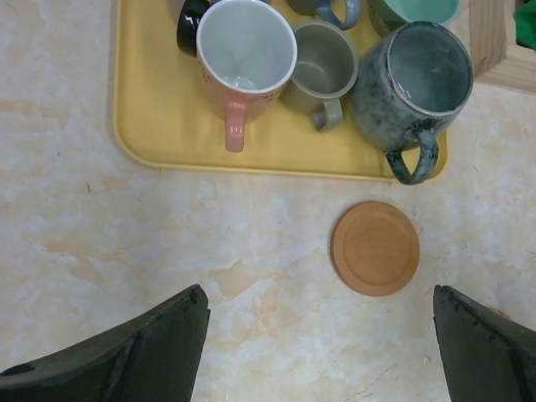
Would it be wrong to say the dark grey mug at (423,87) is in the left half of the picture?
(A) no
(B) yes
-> (B)
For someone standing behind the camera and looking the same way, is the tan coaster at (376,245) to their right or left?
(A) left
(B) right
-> (B)
